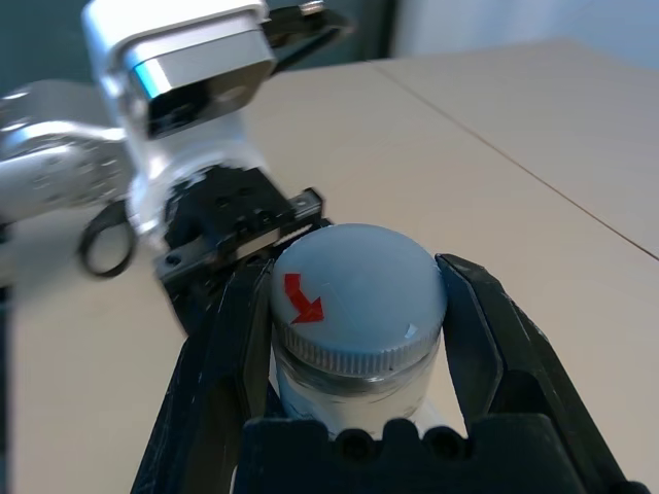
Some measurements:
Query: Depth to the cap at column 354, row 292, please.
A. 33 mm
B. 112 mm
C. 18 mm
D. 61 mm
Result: B
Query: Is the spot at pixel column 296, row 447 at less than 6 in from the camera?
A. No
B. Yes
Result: B
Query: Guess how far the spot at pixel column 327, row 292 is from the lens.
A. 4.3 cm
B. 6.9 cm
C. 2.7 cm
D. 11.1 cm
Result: D
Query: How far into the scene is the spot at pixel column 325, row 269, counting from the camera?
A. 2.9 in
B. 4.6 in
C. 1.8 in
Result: B
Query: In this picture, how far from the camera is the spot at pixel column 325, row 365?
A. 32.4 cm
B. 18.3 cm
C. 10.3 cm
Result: C
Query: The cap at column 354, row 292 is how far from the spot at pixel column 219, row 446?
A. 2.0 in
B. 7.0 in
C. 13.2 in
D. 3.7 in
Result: A
